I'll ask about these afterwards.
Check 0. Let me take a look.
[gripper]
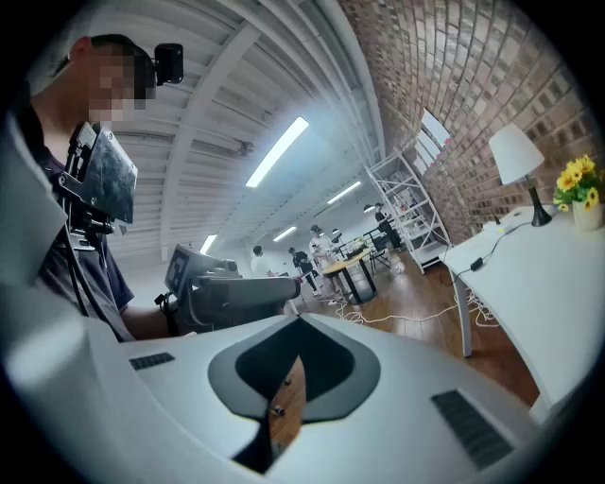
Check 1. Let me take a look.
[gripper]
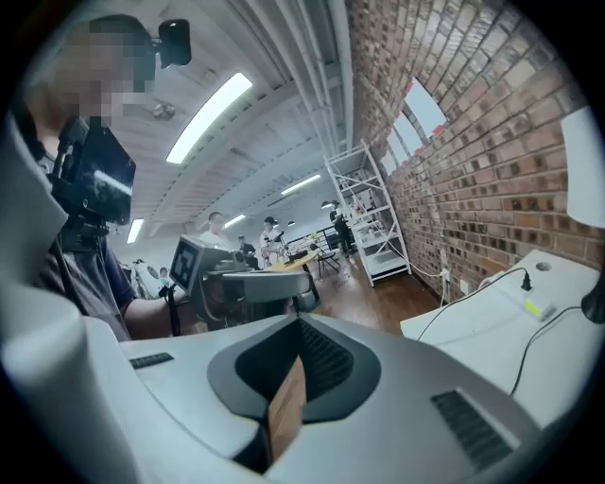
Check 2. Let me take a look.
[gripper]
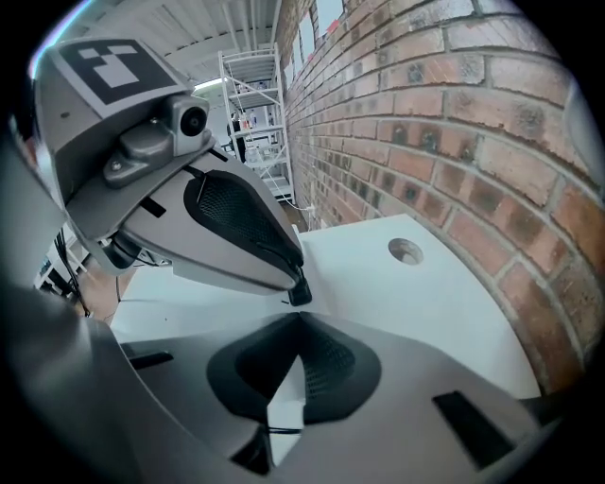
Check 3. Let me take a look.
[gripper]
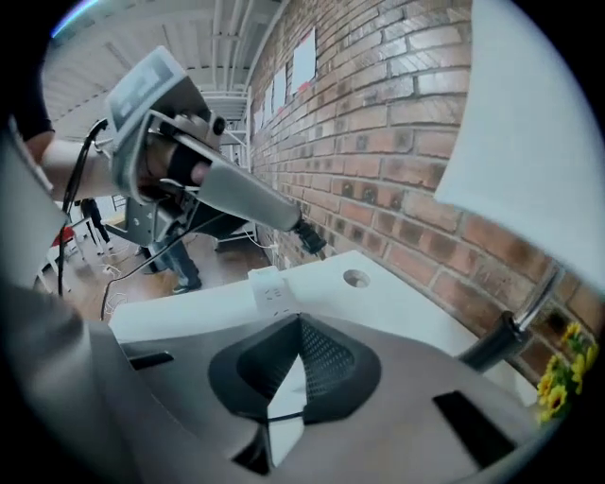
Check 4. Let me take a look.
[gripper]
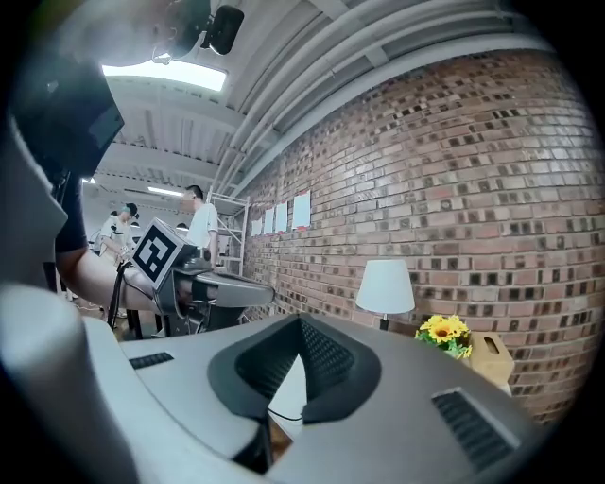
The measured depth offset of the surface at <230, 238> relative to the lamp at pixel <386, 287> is 194 centimeters.
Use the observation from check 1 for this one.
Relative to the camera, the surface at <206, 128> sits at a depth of 99 centimeters.
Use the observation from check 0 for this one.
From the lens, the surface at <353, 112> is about 152 centimeters away.
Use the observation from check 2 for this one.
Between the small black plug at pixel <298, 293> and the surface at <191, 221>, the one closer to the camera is the surface at <191, 221>.
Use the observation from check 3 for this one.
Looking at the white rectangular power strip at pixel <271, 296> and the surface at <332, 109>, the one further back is the surface at <332, 109>.
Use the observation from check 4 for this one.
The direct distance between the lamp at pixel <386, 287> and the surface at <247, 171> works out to 294 centimeters.
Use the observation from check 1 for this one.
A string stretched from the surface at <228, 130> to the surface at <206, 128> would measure 92 centimeters.
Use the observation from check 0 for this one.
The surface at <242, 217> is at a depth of 385 centimeters.
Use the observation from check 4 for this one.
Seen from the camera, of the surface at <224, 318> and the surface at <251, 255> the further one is the surface at <251, 255>.
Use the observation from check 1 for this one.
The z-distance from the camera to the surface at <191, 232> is 399 centimeters.
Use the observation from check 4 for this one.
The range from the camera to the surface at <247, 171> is 255 centimeters.
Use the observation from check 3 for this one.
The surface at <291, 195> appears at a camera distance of 72 centimeters.
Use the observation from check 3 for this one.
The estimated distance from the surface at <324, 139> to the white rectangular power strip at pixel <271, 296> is 49 centimeters.
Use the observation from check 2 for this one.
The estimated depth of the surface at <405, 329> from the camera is 11 centimeters.
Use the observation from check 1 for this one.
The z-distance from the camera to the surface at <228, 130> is 169 centimeters.
